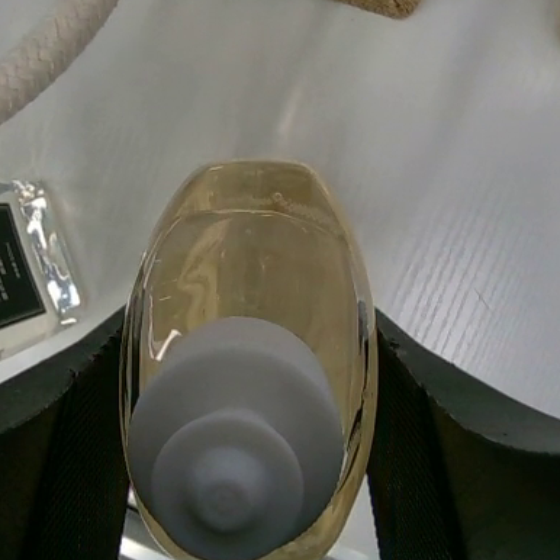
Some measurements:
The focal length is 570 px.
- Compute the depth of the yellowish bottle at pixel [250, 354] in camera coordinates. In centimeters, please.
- Roughly 9.0 centimeters from the viewpoint.
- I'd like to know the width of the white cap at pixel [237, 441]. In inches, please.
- 1.3 inches or so.
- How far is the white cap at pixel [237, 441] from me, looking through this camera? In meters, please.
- About 0.081 meters.
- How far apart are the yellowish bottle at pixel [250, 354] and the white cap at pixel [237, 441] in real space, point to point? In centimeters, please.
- Straight line: 1.4 centimeters.
